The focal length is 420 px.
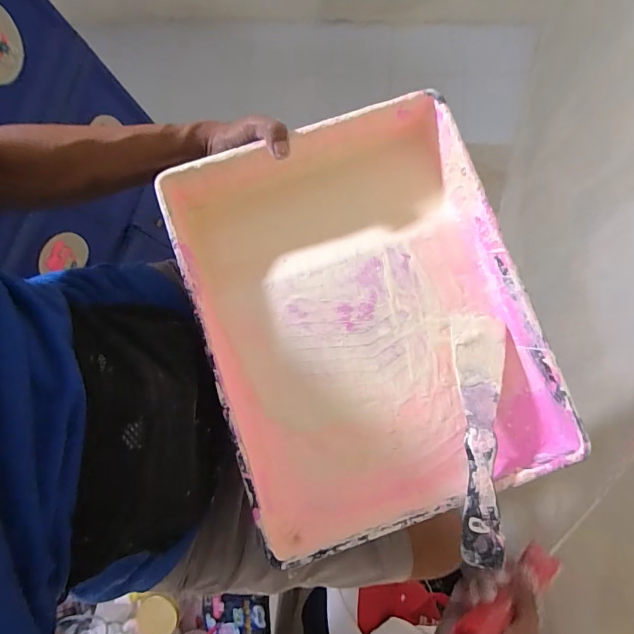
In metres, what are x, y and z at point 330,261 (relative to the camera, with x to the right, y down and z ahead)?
(0.014, -0.055, 0.419)

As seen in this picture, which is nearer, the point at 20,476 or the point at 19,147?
the point at 20,476

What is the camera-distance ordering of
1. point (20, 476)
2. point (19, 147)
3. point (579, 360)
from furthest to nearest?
point (579, 360) > point (19, 147) > point (20, 476)

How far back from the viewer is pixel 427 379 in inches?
15.34

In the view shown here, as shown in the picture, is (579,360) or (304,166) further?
(579,360)

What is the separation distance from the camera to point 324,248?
0.430m

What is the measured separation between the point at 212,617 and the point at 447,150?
3.531ft

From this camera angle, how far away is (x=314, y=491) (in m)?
0.366

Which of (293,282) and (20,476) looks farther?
(293,282)

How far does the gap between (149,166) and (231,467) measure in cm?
30.7

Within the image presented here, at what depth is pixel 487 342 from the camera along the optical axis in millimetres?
388

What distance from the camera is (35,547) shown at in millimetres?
274

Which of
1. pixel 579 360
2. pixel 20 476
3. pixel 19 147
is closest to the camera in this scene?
pixel 20 476

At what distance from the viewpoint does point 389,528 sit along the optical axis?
33.1 centimetres

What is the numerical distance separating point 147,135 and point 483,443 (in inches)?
16.07

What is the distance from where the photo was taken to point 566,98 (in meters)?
1.578

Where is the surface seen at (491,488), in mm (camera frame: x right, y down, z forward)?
(133, 131, 325)

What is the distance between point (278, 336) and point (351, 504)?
0.526 feet

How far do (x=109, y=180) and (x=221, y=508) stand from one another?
34.0cm

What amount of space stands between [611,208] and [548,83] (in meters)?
1.240

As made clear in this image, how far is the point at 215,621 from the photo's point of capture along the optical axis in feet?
3.172

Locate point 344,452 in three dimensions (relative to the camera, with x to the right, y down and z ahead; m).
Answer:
(0.025, 0.119, 0.374)

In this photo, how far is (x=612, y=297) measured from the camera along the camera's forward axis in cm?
106.0
